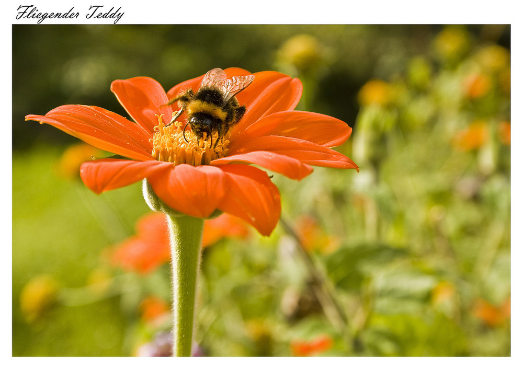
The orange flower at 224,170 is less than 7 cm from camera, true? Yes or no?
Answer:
No.
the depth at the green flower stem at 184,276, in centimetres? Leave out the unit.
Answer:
16.9
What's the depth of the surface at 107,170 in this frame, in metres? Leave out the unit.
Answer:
0.149
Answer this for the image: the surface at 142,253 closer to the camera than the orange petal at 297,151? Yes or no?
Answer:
No.
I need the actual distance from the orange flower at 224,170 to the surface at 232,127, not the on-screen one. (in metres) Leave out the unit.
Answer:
0.027
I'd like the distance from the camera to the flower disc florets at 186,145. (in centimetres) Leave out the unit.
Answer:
17.8
